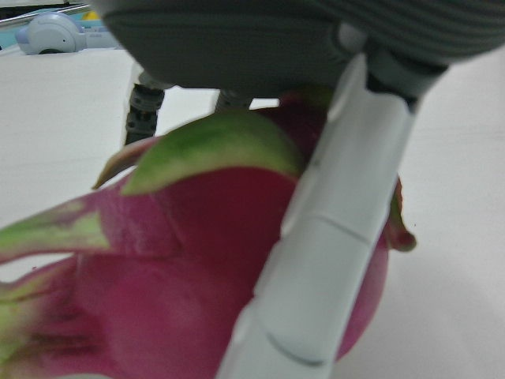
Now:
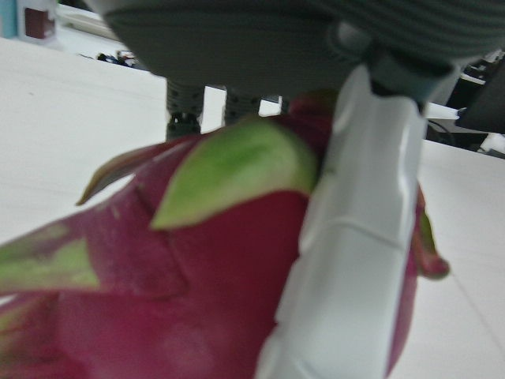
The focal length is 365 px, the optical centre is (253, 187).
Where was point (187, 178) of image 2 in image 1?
moved
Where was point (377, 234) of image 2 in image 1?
moved
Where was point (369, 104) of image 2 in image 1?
moved
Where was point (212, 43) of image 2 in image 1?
on the gripper
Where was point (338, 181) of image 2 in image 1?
moved
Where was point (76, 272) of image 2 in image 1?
moved
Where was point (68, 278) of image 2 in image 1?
moved
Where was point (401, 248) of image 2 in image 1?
on the gripper
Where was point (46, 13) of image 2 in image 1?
hidden
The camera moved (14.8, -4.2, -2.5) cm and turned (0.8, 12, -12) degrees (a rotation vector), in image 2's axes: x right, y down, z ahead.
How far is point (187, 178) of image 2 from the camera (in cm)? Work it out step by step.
Match in image 1: it moved, so can't triangulate
Depth by eye ~ 7.8 cm
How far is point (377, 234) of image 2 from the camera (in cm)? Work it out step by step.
Match in image 1: it moved, so can't triangulate
Depth by eye ~ 6.5 cm
